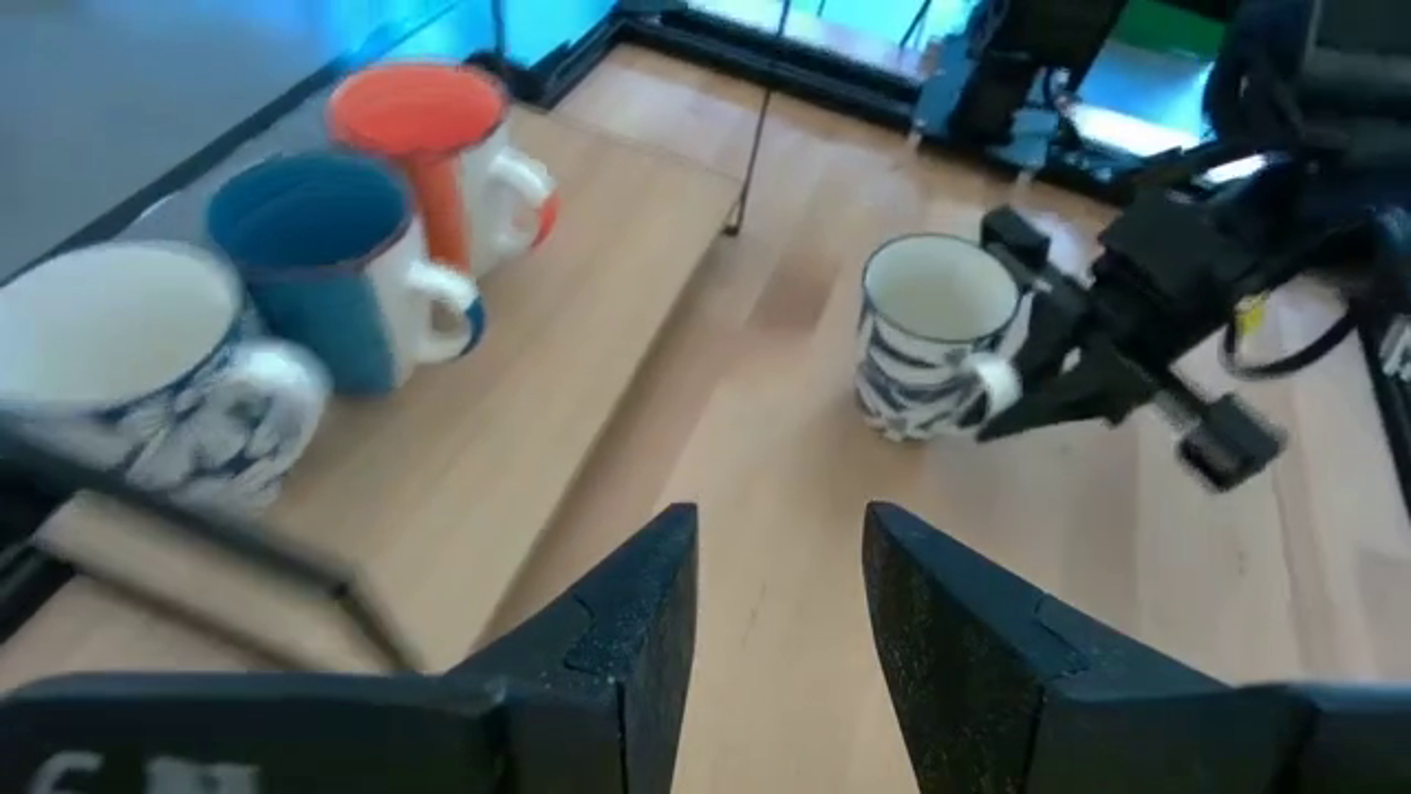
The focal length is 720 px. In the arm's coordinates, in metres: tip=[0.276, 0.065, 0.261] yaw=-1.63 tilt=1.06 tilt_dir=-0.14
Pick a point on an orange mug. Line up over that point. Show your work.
Orange mug: pixel (419, 113)
Going straight down, the gripper lands: below the image
Error right in the image ≈ -0.153 m
Error up in the image ≈ 0.309 m
Image right, in the arm's axes = (cos(yaw), sin(yaw)) = (cos(-1.63), sin(-1.63)) = (-0.059, -0.998)
Image up, in the arm's axes = (-sin(yaw), cos(yaw)) = (0.998, -0.059)
Move = error right × image right + error up × image up = -0.153 × (-0.059, -0.998) + 0.309 × (0.998, -0.059) = (0.317, 0.134) m
Goal = tip + move = (0.276, 0.065) + (0.317, 0.134) = (0.593, 0.199) m
Distance to move = √(0.317² + 0.134²) = 0.344 m
Already lined up (within 0.02 m)? 0.344 ≥ 0.02, so no
